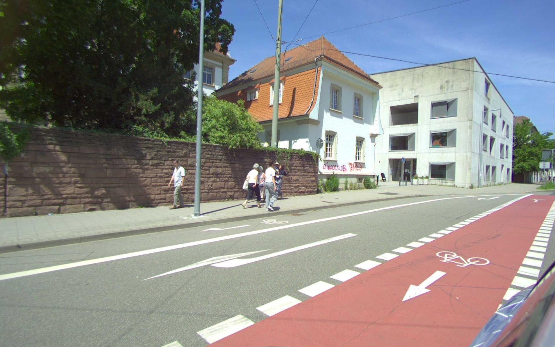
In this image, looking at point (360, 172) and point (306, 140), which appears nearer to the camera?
point (306, 140)

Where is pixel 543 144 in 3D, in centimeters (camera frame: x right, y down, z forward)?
(4971, -457, 5301)

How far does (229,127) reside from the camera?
1217cm

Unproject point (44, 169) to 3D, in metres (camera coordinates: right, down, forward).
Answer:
(-6.42, -0.01, 8.05)

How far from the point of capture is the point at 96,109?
10.7m

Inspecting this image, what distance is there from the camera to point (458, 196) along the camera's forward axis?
19.0 m

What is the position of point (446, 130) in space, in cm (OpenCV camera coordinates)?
(1982, -439, 3293)

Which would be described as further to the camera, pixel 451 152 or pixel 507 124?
pixel 507 124

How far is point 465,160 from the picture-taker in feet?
102

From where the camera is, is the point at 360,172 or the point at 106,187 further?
the point at 360,172

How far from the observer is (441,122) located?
32790 millimetres

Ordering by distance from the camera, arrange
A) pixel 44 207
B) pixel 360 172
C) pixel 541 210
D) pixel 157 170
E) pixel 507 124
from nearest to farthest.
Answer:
1. pixel 44 207
2. pixel 157 170
3. pixel 541 210
4. pixel 360 172
5. pixel 507 124

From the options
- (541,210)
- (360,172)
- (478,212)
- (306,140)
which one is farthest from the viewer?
(360,172)

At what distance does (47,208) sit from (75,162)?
1.43m

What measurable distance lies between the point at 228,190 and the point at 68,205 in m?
5.66

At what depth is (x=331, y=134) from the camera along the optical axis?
19463mm

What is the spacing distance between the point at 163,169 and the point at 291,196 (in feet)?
22.1

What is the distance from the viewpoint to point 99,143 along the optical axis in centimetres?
896

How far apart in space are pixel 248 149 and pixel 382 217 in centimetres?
636

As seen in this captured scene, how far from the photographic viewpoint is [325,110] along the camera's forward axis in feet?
61.0

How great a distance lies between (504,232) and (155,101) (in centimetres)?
1241

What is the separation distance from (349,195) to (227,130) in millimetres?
8295

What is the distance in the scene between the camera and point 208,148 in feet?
38.1
